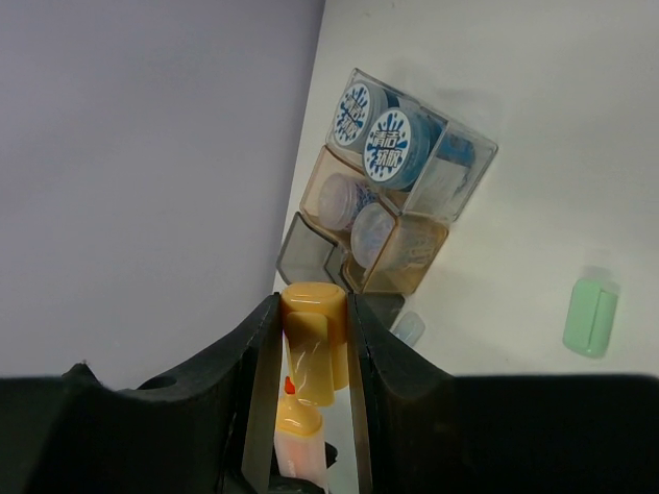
closer one? the surface at [147, 153] / the surface at [398, 316]
the surface at [398, 316]
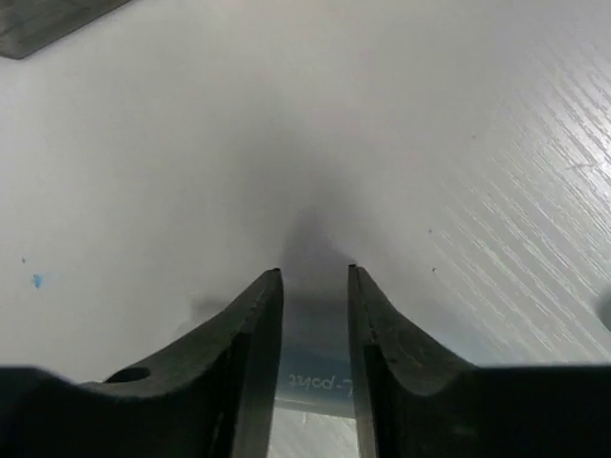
closer one? the surface at [455, 313] / the surface at [52, 356]
the surface at [455, 313]
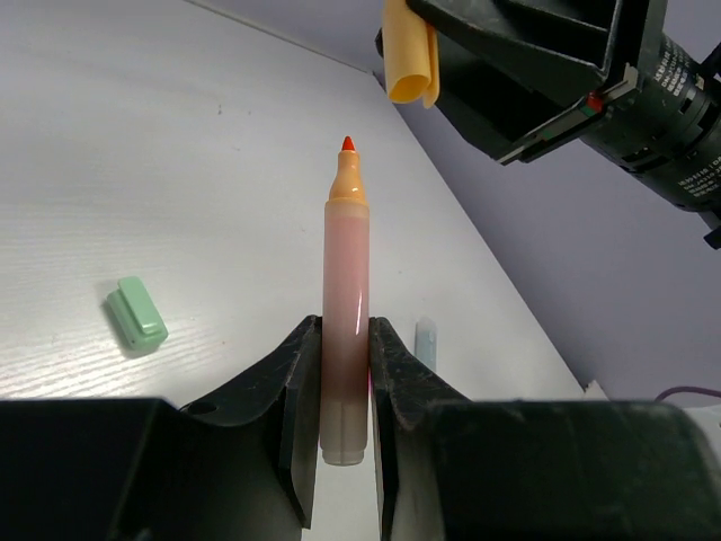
closer one? the surface at [612, 248] / the surface at [386, 232]
the surface at [386, 232]
